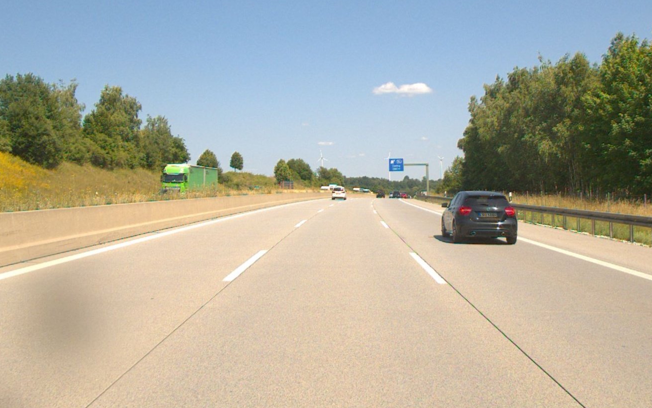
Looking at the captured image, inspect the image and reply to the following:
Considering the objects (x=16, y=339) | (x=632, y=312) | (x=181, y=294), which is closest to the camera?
(x=16, y=339)

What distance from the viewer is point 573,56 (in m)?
71.4

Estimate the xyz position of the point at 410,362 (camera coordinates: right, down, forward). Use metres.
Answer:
(0.74, 1.33, 7.09)

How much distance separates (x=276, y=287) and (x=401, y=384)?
5.98 metres

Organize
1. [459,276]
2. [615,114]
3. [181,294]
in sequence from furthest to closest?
[615,114] → [459,276] → [181,294]

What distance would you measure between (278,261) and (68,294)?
18.3ft

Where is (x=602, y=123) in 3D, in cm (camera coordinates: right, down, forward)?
(2000, -554, 5730)

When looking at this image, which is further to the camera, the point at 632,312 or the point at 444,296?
the point at 444,296

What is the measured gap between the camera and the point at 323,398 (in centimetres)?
597

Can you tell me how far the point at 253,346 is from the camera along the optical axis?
7.71 metres

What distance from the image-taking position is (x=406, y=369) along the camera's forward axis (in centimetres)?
683

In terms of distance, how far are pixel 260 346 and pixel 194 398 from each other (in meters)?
1.94

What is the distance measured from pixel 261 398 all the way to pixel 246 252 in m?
12.4

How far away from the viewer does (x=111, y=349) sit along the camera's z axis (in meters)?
7.69

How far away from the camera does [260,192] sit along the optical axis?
57965mm

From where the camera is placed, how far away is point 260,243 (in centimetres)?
2116

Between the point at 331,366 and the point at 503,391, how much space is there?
1.54m

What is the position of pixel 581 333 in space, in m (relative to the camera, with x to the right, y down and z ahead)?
(2.75, 1.33, 8.63)

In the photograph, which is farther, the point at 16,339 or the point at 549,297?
the point at 549,297

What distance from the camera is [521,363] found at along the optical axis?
7.05 m

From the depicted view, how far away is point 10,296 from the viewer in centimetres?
1104

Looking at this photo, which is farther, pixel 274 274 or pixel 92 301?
pixel 274 274

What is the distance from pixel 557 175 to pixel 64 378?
7340 cm
